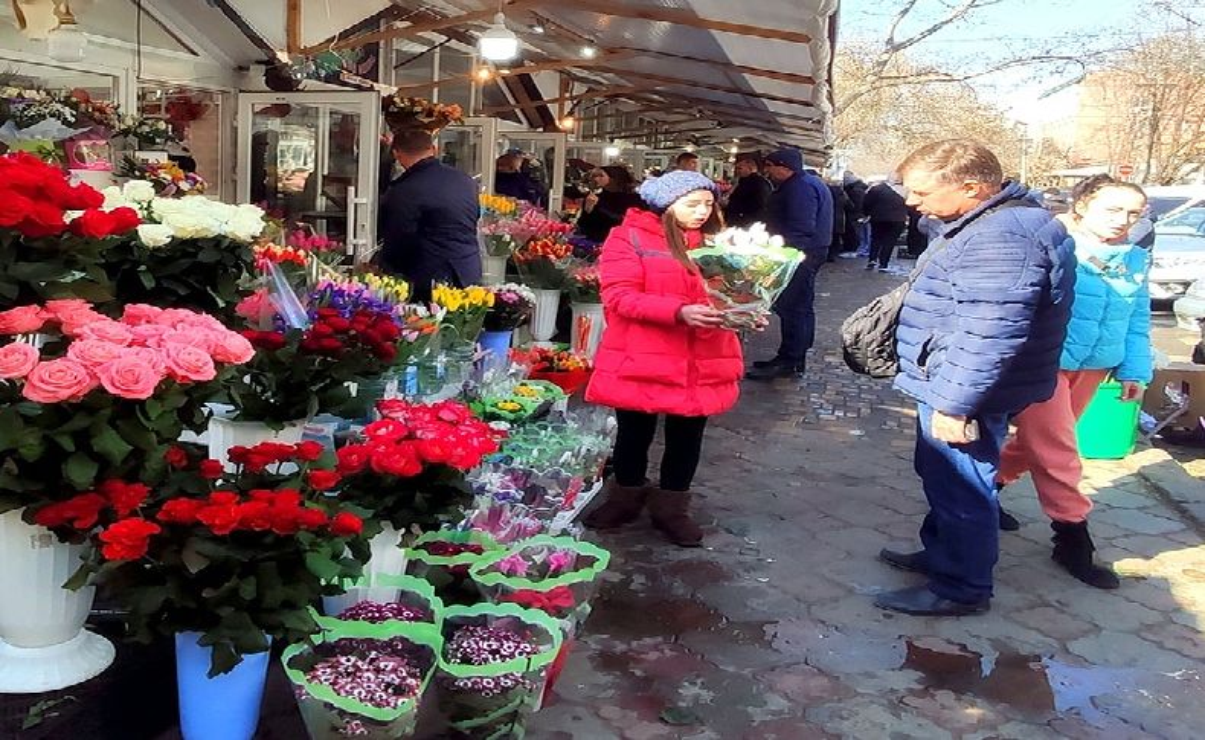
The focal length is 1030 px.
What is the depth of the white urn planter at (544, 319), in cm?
701.2
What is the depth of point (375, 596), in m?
2.78
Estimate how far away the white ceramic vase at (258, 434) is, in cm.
299.8
